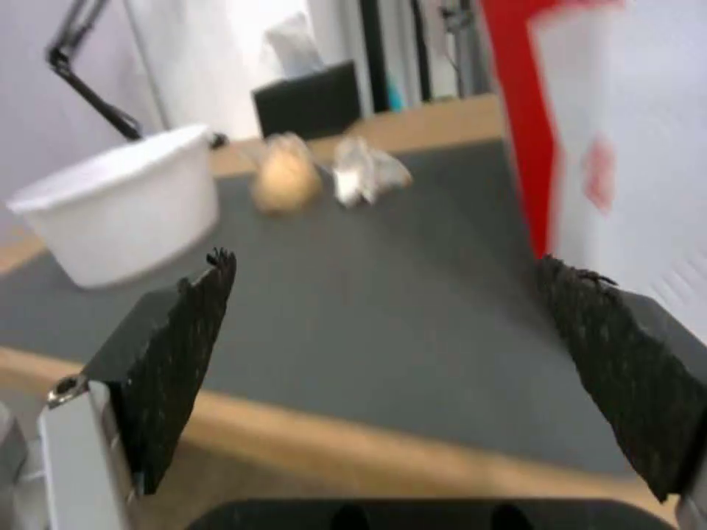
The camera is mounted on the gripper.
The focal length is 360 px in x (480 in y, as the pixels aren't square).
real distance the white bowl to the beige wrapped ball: 182 millimeters
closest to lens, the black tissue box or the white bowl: the white bowl
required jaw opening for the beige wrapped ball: 81 millimeters
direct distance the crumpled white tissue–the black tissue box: 370 millimeters
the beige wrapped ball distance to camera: 447 millimeters
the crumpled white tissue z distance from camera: 422 millimeters
